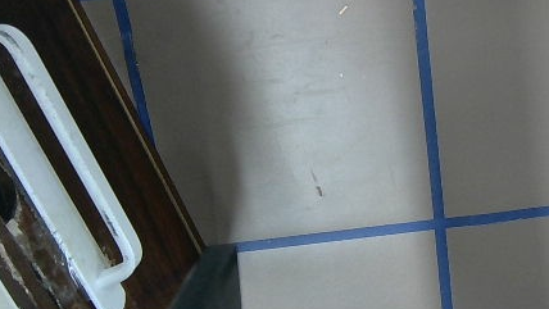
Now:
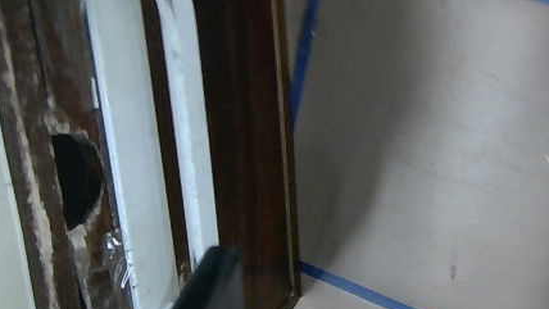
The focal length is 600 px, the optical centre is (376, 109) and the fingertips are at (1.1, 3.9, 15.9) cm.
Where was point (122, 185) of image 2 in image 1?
[31, 186]
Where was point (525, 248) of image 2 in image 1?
[357, 144]
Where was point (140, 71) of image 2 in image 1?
[11, 106]
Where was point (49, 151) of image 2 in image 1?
out of view
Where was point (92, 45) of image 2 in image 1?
out of view
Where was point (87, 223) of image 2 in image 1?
[16, 217]
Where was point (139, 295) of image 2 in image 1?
[77, 264]
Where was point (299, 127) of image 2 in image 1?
[158, 141]
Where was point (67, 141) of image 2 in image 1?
out of view
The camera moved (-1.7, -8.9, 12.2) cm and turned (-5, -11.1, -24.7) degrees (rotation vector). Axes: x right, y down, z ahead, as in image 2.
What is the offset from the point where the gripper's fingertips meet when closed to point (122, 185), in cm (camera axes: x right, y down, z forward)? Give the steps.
Match in image 1: (31, 186)
Lens distortion: small
Corrected for the turn = (31, 186) rotated by (5, 11.1, 24.7) degrees = (178, 15)
Shift in y = 15 - 185 = -170 px
Pixels from centre = 15 - 109 = -94 px
Depth = (focal length * move down - pixels from centre * move ahead) / shift = (600 * (-8.9) - (-94) * 12.2) / (-170) = (-5340 - (-1146.8)) / (-170) = -4193.2 / (-170) = 24.7 cm
Right of the camera = (x - centre x) * depth / focal length = (122 - 376) * 24.7 / 600 = -10.5 cm
Down from the camera = (y - centre y) * depth / focal length = (185 - 109) * 24.7 / 600 = 3.1 cm
Offset = (right, down, depth) - fingertips = (-10.5, 3.1, 24.7) - (1.1, 3.9, 15.9) = (-11.6, -0.8, 8.8) cm
Would the fingertips close on that exact spot? no
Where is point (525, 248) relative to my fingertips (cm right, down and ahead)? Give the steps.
Match in image 1: (357, 144)
Lens distortion: small
Corrected for the turn = (357, 144) rotated by (5, 11.1, 24.7) degrees = (469, 107)
Shift in y = 107 - 248 = -141 px
Pixels from centre = 107 - 109 = -2 px
Depth = (focal length * move down - pixels from centre * move ahead) / shift = (600 * (-8.9) - (-2) * 12.2) / (-141) = (-5340 - (-24.4)) / (-141) = -5315.6 / (-141) = 37.7 cm
Right of the camera = (x - centre x) * depth / focal length = (525 - 376) * 37.7 / 600 = 9.4 cm
Down from the camera = (y - centre y) * depth / focal length = (248 - 109) * 37.7 / 600 = 8.7 cm
Offset = (right, down, depth) - fingertips = (9.4, 8.7, 37.7) - (1.1, 3.9, 15.9) = (8.3, 4.8, 21.8) cm
Would the fingertips close on that exact spot? no
